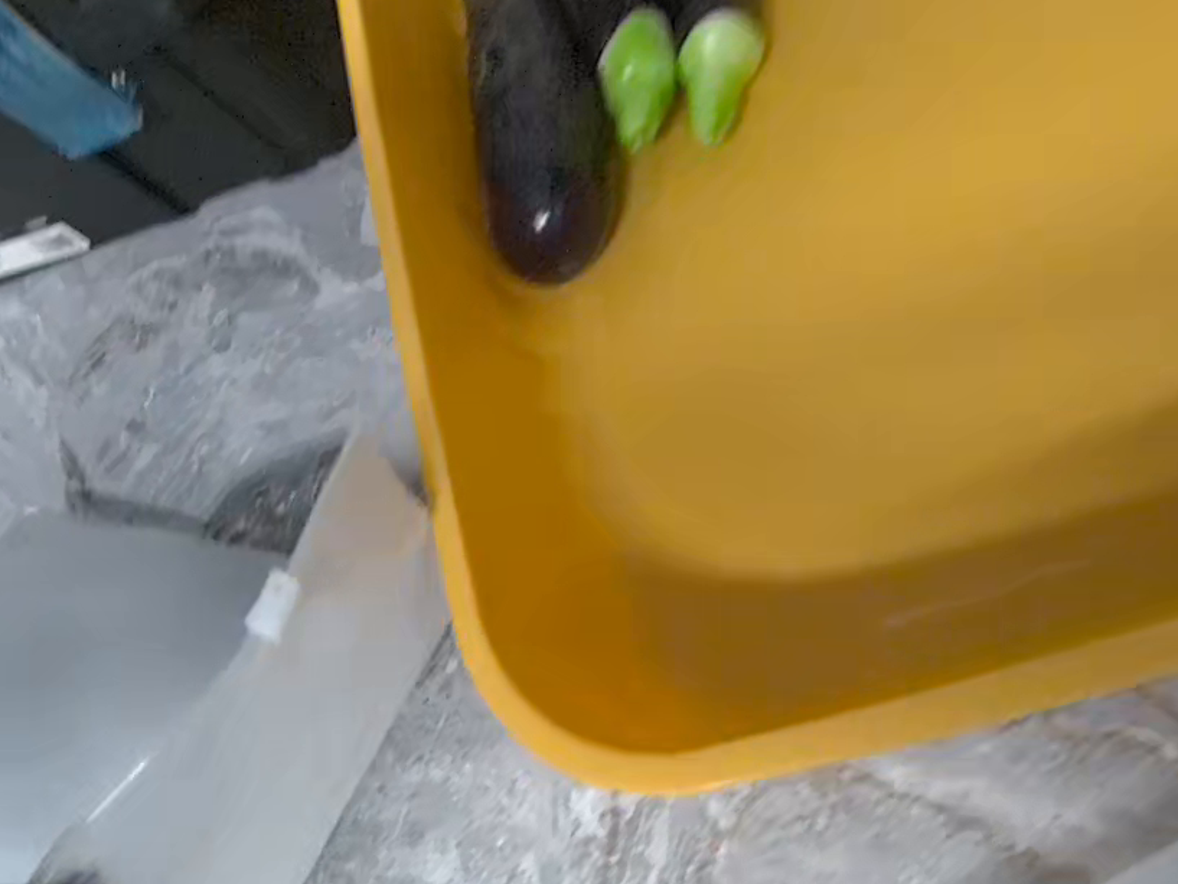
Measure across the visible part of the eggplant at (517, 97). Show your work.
True span ≈ 3.8 cm
Edges: (473, 105), (597, 85)
Span in the image = √((597 - 473)² + (105 - 85)²) = 126 px
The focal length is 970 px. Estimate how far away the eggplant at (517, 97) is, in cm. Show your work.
Depth = focal length × true span / span in the image = 970 × 3.8 / 126 = 29.3 cm
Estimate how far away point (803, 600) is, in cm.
25.2
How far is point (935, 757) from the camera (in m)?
0.23
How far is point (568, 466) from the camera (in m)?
0.29
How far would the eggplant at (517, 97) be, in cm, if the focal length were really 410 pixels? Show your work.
Depth = focal length × true span / span in the image = 410 × 3.8 / 126 = 12.4 cm
